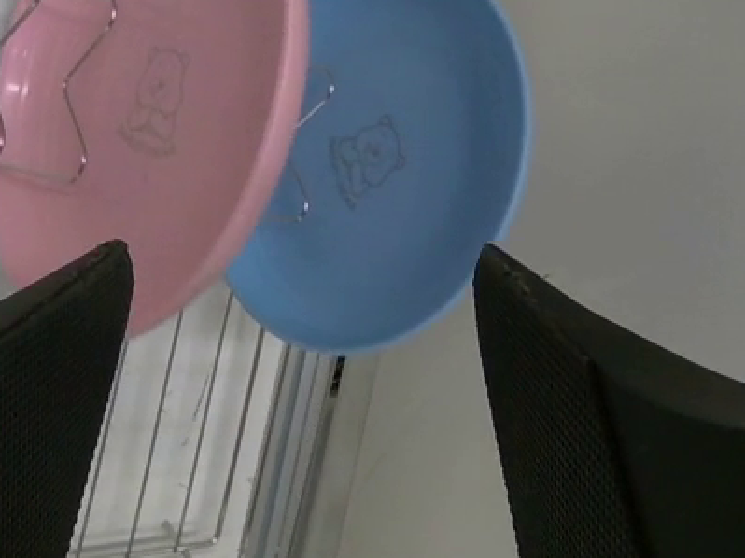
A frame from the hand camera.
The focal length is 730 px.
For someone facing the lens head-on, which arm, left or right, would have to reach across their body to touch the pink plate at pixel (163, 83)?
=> left
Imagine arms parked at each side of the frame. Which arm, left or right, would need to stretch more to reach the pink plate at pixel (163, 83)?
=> right
